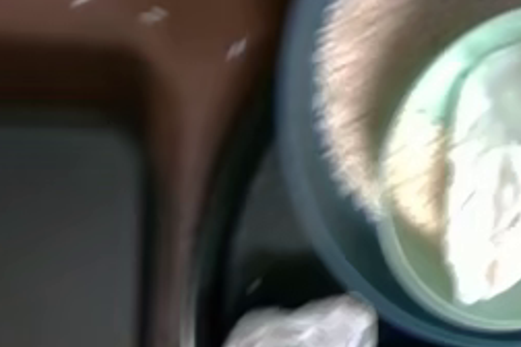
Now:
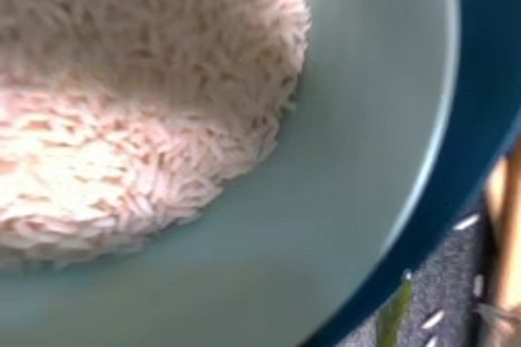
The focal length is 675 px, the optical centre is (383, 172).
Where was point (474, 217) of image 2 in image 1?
out of view
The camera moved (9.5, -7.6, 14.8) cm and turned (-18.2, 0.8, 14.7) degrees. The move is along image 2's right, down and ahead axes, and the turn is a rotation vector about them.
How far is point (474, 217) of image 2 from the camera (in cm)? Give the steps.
Match in image 1: out of view, so can't triangulate
Depth by eye: about 16.8 cm
